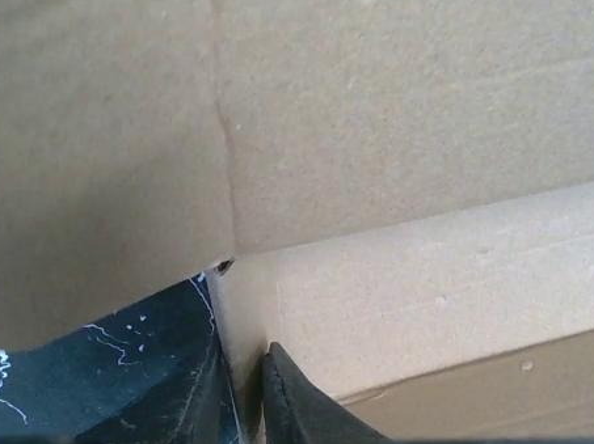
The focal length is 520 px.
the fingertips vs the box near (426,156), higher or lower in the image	lower
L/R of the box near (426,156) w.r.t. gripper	right
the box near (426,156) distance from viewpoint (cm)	8.9
